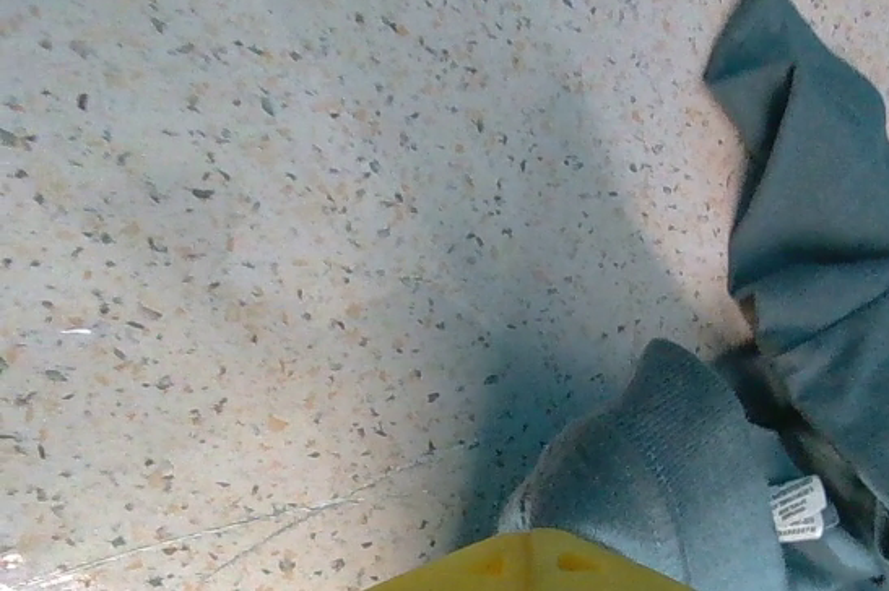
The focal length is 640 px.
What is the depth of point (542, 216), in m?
0.19
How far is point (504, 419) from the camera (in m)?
0.20
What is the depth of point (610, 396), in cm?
21.3
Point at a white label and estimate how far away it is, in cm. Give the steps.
Pixel: (800, 505)
Edges: (794, 481), (806, 539)
Size in pixels = sqrt((806 - 794)^2 + (539 - 481)^2) = 59 px
Physical size: about 1.7 cm
Distance = focal length * physical size / size in pixels = 640 * 1.7 / 59 = 18.4 cm
